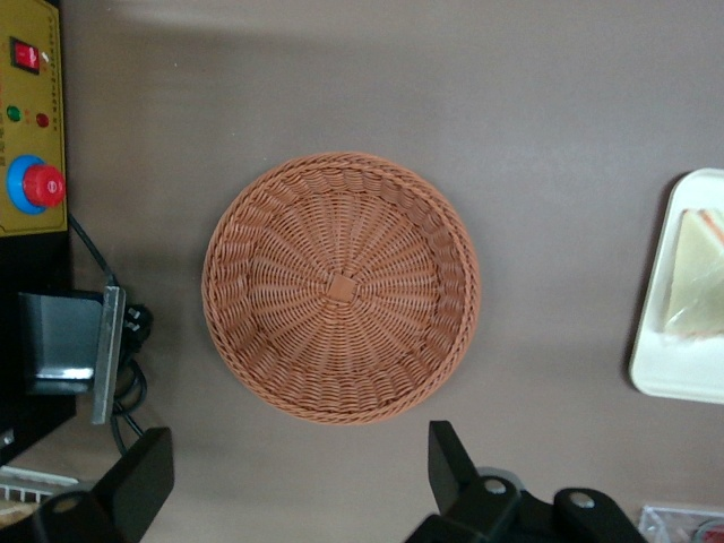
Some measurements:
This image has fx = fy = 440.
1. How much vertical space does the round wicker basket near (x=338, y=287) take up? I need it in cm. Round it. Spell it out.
six centimetres
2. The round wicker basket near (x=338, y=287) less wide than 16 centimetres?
no
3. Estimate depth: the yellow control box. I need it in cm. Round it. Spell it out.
forty-two centimetres
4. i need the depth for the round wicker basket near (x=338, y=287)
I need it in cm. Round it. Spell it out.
fifty centimetres
